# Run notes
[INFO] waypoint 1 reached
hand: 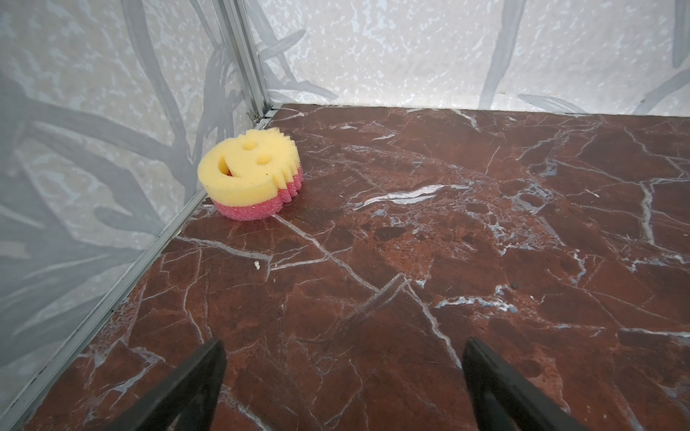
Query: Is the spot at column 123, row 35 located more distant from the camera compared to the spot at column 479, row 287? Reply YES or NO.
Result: YES.
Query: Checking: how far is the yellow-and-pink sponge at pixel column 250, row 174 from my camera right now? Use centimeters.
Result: 23.2
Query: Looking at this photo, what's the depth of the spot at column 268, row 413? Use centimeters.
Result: 14.4
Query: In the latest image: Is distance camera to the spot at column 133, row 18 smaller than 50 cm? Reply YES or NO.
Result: YES.
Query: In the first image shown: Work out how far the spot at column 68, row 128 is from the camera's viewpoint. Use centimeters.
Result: 21.8
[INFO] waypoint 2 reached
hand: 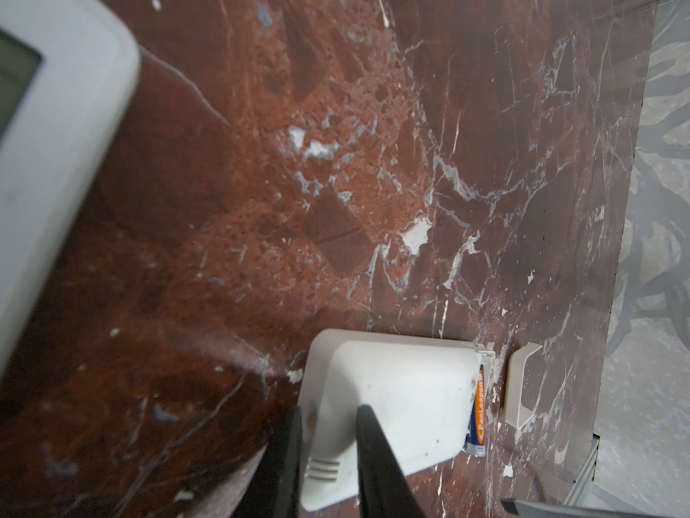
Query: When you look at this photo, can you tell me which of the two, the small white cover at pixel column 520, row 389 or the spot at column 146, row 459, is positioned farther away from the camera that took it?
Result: small white cover at pixel column 520, row 389
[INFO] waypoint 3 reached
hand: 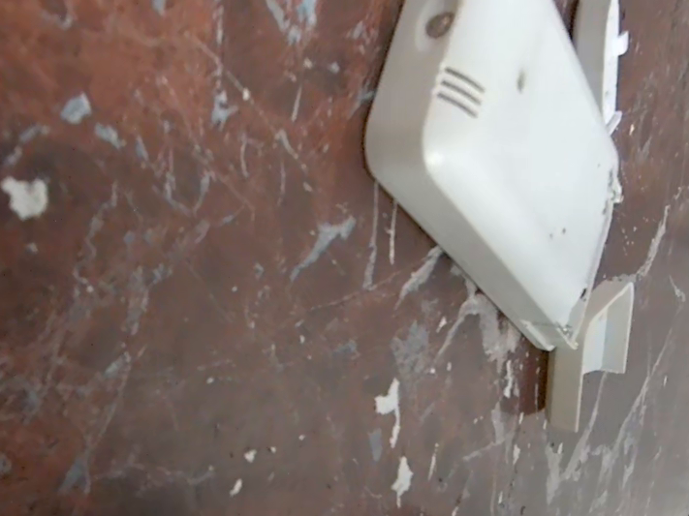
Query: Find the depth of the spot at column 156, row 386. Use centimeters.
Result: 9.6
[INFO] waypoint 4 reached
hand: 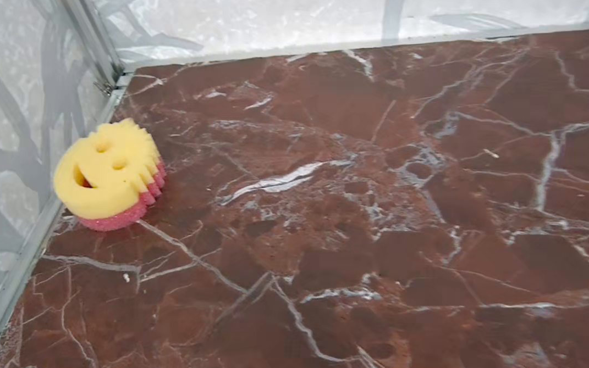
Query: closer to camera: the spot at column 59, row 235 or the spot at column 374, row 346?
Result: spot at column 374, row 346
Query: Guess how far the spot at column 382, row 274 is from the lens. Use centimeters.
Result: 28.6
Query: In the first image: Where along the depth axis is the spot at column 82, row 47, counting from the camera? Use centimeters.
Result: 22.2
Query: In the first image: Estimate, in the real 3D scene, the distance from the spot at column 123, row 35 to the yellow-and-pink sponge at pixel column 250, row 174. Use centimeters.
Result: 19.8
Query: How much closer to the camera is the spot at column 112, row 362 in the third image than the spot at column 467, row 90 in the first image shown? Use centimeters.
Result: 29.0
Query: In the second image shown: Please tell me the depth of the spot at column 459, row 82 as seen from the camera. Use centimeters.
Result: 14.4
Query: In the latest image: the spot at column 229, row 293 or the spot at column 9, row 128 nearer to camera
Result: spot at column 229, row 293
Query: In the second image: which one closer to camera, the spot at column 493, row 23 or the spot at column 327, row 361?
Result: spot at column 327, row 361
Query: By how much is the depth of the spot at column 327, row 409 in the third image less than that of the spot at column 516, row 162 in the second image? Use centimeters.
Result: 5.9
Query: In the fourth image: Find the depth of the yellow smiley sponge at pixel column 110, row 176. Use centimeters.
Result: 31.5
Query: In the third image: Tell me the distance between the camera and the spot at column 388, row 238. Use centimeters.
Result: 15.2
